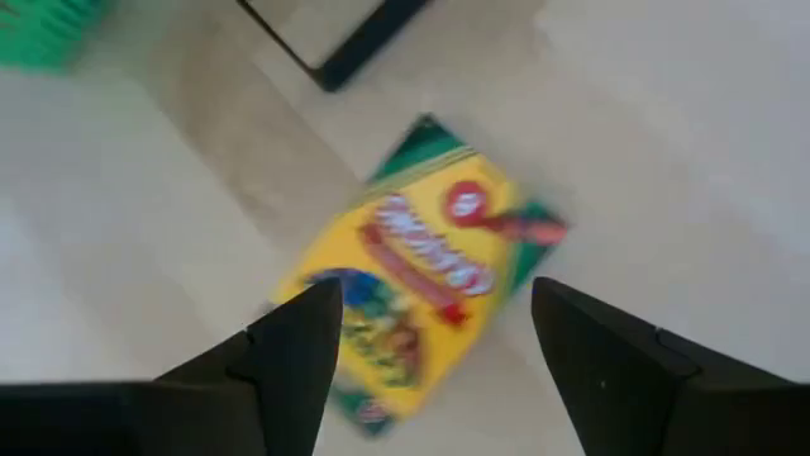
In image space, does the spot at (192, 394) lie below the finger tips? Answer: yes
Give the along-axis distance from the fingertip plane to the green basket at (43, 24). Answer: 10.6 centimetres
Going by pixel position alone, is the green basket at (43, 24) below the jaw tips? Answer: no
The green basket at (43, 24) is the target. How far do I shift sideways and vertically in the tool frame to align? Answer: left 17.1 centimetres and up 7.5 centimetres
